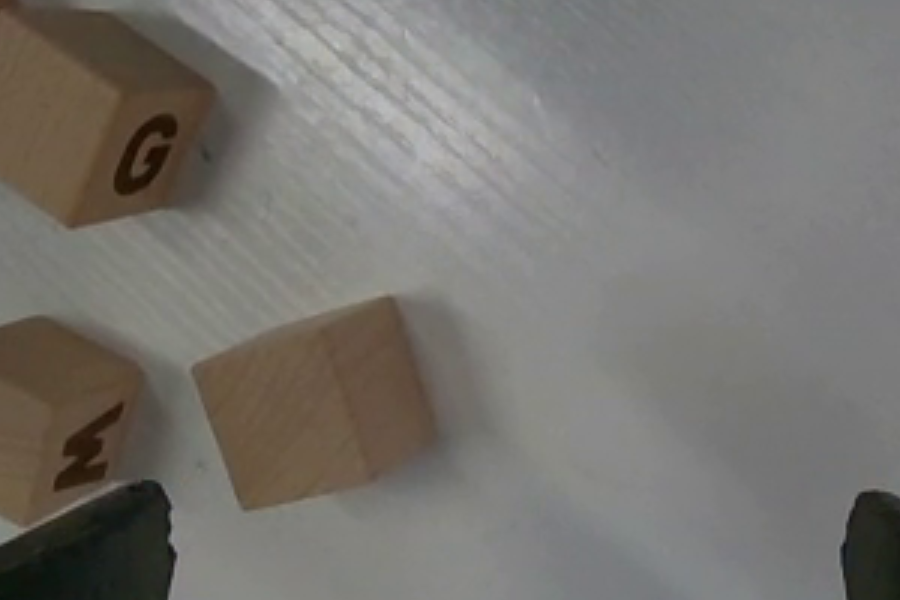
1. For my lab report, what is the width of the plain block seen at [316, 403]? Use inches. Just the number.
1.6
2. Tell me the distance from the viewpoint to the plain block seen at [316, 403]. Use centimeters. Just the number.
21.1
